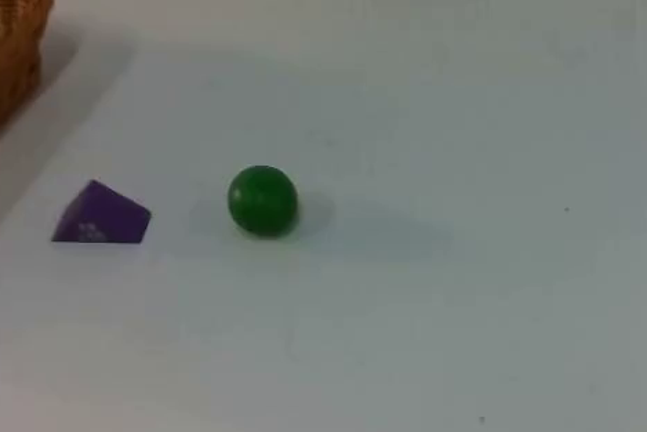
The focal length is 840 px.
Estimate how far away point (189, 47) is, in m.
0.68
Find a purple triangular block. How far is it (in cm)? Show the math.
Location: (102, 214)
Edge pixels: (66, 207), (141, 240)
Apparent span = sqrt((141 - 66)**2 + (240 - 207)**2) = 82 px
True span ~ 5.1 cm
Depth = focal length * true span / apparent span = 840 * 5.1 / 82 = 52.2 cm
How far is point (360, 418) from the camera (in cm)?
45.0
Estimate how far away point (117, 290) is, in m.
0.52
